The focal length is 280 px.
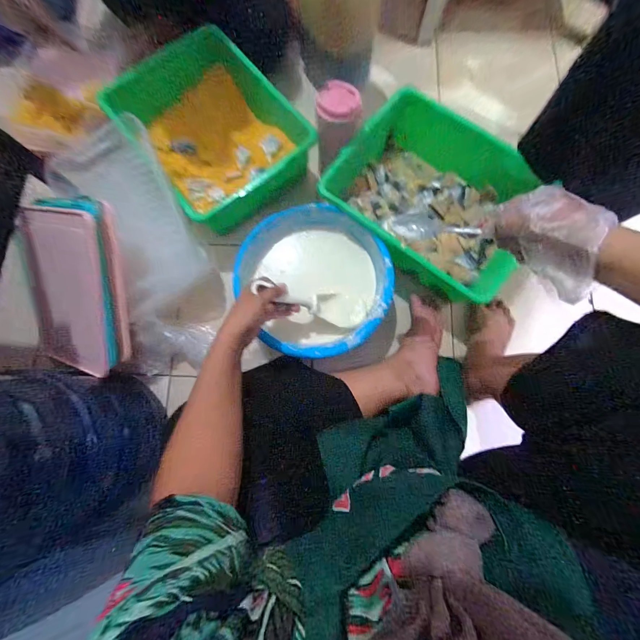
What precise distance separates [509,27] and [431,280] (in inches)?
32.30

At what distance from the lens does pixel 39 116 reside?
64.4cm

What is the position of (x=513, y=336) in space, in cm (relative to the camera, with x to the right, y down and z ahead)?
(39.2, 3.3, 57.0)

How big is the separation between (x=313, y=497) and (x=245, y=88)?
2.817ft

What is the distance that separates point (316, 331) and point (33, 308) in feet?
1.852

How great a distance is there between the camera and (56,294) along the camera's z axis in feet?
1.710

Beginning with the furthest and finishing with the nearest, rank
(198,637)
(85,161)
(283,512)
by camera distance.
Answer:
(85,161), (283,512), (198,637)

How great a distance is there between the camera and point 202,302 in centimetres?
61.8

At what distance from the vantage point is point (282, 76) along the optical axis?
755 mm

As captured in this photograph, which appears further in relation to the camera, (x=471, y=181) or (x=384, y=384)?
(x=471, y=181)

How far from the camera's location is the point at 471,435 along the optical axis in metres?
0.574

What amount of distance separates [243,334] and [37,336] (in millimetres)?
483

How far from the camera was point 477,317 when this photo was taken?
588 millimetres

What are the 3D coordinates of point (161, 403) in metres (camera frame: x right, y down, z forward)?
(-0.331, 0.175, 0.586)

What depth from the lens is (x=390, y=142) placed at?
642 mm

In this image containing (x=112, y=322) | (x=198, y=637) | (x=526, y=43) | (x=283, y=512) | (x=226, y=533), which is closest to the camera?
(x=198, y=637)

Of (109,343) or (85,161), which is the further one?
(85,161)

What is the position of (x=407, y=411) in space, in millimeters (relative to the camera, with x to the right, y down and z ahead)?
(152, 161, 490)

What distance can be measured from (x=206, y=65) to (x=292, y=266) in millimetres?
522

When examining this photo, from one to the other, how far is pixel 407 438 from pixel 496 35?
1.127 m

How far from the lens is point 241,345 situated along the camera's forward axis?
411 millimetres

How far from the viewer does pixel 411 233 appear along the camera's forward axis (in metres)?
0.383

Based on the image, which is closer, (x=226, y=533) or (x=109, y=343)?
(x=226, y=533)
